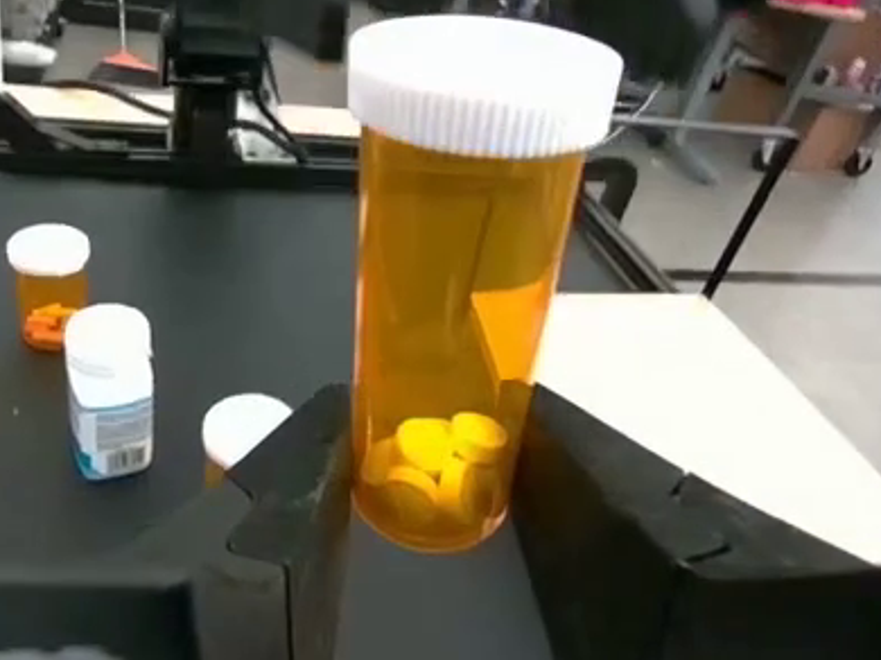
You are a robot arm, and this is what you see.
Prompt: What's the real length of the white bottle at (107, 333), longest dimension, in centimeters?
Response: Around 8.9 cm, longest side.

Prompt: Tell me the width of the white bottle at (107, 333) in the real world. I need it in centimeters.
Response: Around 3.9 cm across.

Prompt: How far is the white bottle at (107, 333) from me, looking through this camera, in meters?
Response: It's roughly 0.354 m from the lens.

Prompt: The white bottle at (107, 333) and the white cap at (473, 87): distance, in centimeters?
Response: It's about 32.1 cm.

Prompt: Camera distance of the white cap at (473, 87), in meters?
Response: About 0.064 m from the camera.

